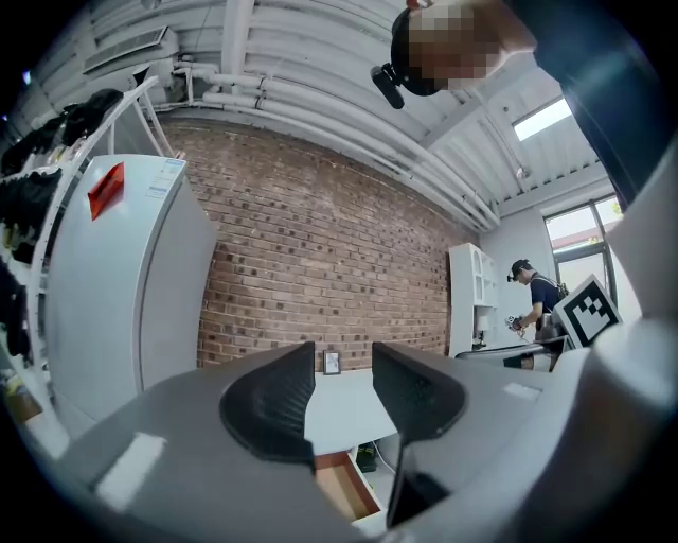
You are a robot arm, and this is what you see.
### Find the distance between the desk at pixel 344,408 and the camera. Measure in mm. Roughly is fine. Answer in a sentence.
The camera is 536 mm from the desk at pixel 344,408.

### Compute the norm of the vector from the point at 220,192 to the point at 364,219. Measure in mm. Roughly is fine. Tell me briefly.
Somewhere around 1054 mm.

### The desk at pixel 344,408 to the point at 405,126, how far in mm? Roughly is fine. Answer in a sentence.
It comes to 2185 mm.

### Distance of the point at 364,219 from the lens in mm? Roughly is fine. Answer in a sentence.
It's about 1246 mm away.

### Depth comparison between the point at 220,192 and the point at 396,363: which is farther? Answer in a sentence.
The point at 220,192 is deeper.

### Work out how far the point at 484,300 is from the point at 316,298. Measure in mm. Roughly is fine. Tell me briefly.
Roughly 1736 mm.

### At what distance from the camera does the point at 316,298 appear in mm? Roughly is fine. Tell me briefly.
Close to 976 mm.

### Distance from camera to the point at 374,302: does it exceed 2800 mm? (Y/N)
N

